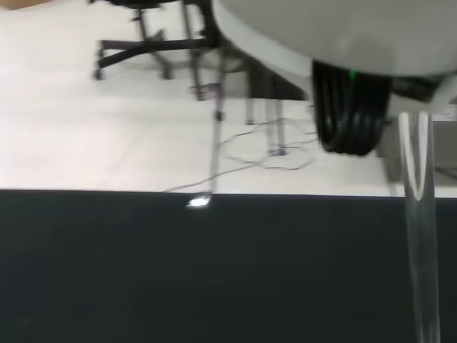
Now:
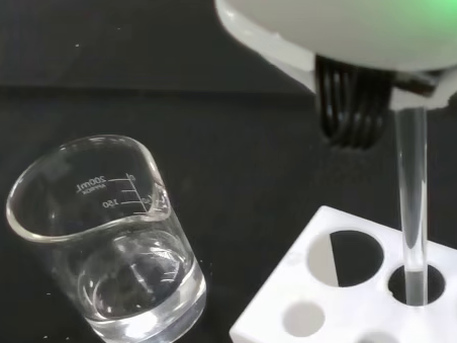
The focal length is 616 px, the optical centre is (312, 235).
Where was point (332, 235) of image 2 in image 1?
out of view
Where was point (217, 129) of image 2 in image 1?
out of view
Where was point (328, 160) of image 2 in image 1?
out of view
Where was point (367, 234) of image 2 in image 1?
out of view
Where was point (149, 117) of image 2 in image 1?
out of view
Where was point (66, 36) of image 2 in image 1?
[12, 311]
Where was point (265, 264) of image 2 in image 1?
out of view
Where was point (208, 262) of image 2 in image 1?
out of view
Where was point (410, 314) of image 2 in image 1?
out of view
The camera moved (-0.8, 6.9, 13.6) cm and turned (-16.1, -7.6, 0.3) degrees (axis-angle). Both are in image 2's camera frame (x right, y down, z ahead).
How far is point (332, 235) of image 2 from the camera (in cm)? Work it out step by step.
In image 1: out of view, so can't triangulate
Estimated depth ≈ 25.9 cm
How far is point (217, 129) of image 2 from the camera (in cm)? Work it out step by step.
In image 1: out of view, so can't triangulate
Estimated depth ≈ 44.9 cm
